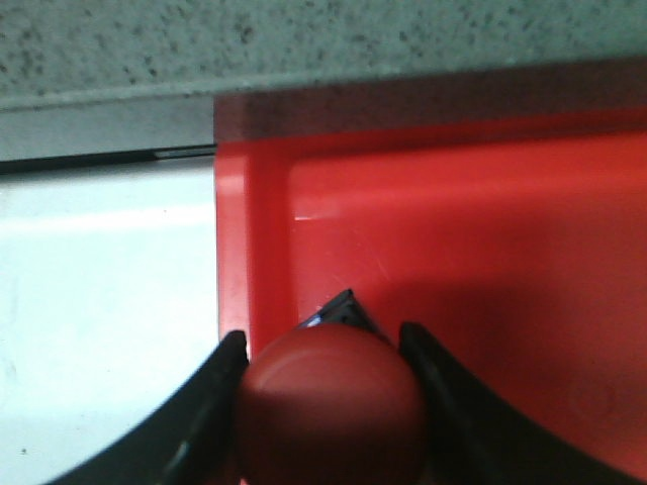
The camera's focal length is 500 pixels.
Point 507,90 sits 0.135 m from the camera.
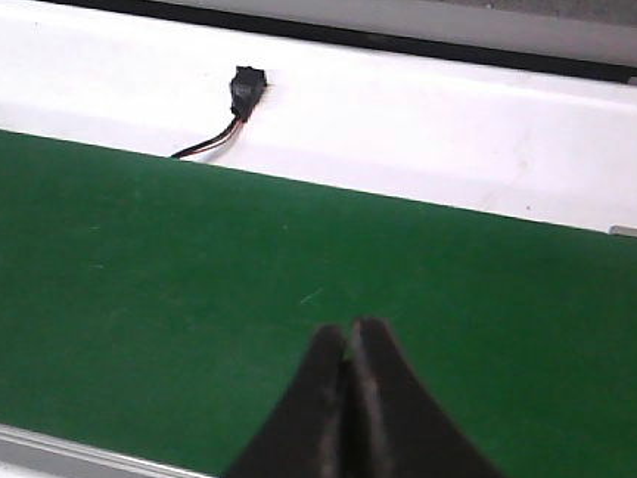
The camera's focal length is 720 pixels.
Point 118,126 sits 0.492 m from the camera.
